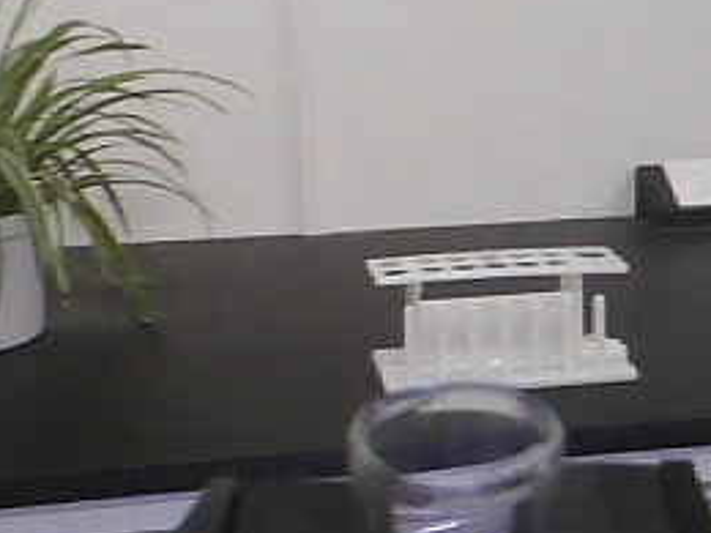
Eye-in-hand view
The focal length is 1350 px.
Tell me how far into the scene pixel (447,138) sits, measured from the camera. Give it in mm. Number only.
1699
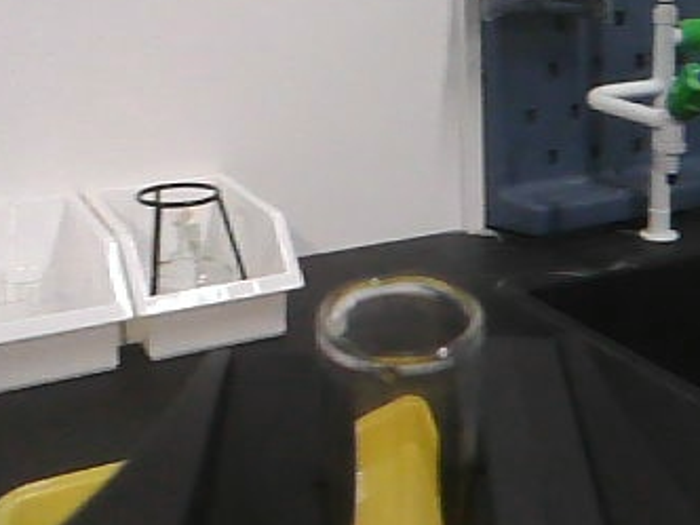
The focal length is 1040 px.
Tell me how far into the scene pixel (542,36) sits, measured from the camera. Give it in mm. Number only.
1236
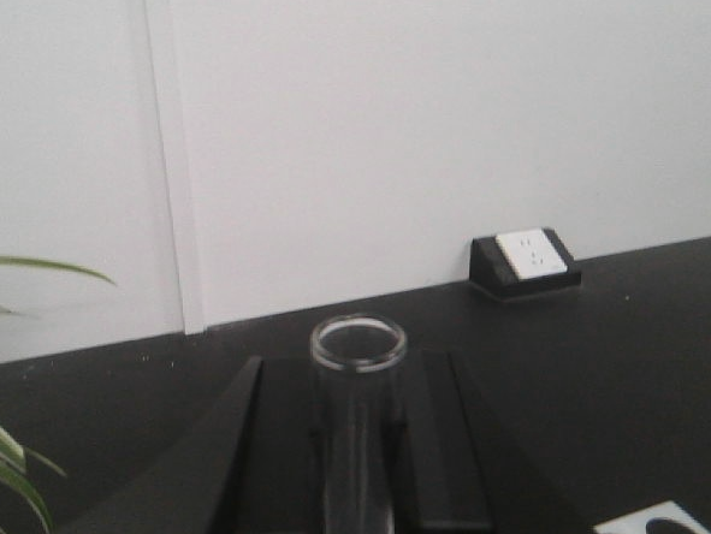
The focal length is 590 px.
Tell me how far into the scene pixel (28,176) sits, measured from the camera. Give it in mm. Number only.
655
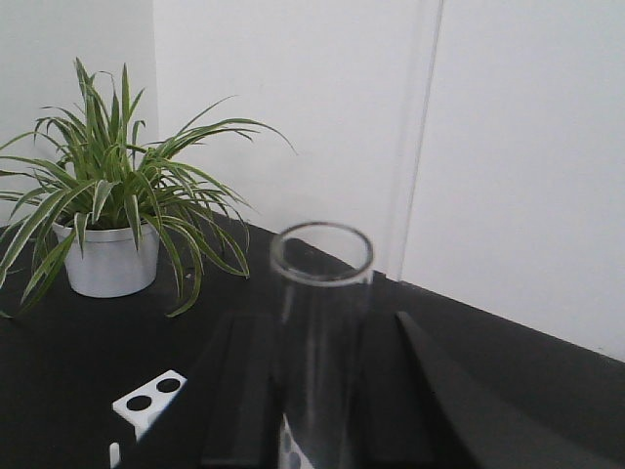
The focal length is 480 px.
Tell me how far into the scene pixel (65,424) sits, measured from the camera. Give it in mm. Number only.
548
